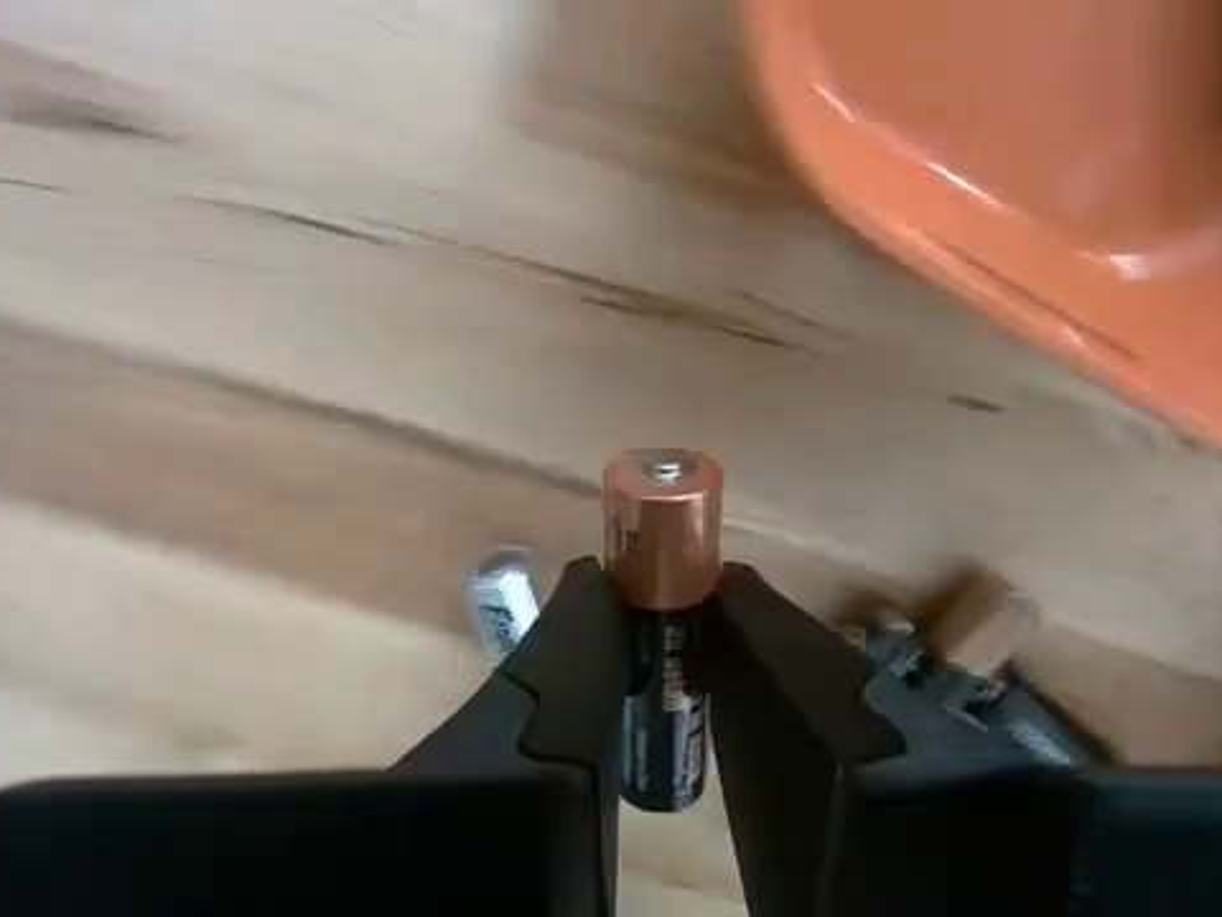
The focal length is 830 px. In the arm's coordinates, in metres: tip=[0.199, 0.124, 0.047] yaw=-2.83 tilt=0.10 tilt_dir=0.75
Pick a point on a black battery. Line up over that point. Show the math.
Black battery: at (668, 724)
Going straight down, the gripper lands at: (678, 599)
Gap right in the picture ~ -0.001 m
Gap up in the picture ~ -0.007 m
Picture right, in the arm's axes = (cos(yaw), sin(yaw)) = (cos(-2.83), sin(-2.83)) = (-0.952, -0.307)
Picture up, in the arm's axes = (-sin(yaw), cos(yaw)) = (0.307, -0.952)
Move = gap right * picture right + gap up * picture up = -0.001 * (-0.952, -0.307) + (-0.007) * (0.307, -0.952) = (-0.001, 0.007) m
New position = tip + move = (0.199, 0.124) + (-0.001, 0.007) = (0.198, 0.131) m
Length of the move = sqrt((-0.001)**2 + 0.007**2) = 0.007 m
Already lined up (within 0.02 m)? 0.007 < 0.02, so yes
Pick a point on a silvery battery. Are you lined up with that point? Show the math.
Silvery battery: at (505, 602)
Going straight down, the gripper lands at: (678, 599)
Gap right in the picture ~ -0.034 m
Gap up in the picture ~ -0.034 m
Picture right, in the arm's axes = (cos(yaw), sin(yaw)) = (cos(-2.83), sin(-2.83)) = (-0.952, -0.307)
Picture up, in the arm's axes = (-sin(yaw), cos(yaw)) = (0.307, -0.952)
Move = gap right * picture right + gap up * picture up = -0.034 * (-0.952, -0.307) + (-0.034) * (0.307, -0.952) = (0.022, 0.043) m
New position = tip + move = (0.199, 0.124) + (0.022, 0.043) = (0.221, 0.167) m
Length of the move = sqrt(0.022**2 + 0.043**2) = 0.048 m
Lined up (within 0.02 m)? 0.048 >= 0.02, so no
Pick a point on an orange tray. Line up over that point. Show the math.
Orange tray: at (1014, 131)
Going straight down, the gripper lands at: (678, 599)
Gap right in the picture ~ 0.053 m
Gap up in the picture ~ 0.057 m
Picture right, in the arm's axes = (cos(yaw), sin(yaw)) = (cos(-2.83), sin(-2.83)) = (-0.952, -0.307)
Picture up, in the arm's axes = (-sin(yaw), cos(yaw)) = (0.307, -0.952)
Move = gap right * picture right + gap up * picture up = 0.053 * (-0.952, -0.307) + 0.057 * (0.307, -0.952) = (-0.033, -0.071) m
New position = tip + move = (0.199, 0.124) + (-0.033, -0.071) = (0.166, 0.053) m
Length of the move = sqrt((-0.033)**2 + (-0.071)**2) = 0.078 m
Already lined up (within 0.02 m)? 0.078 >= 0.02, so no
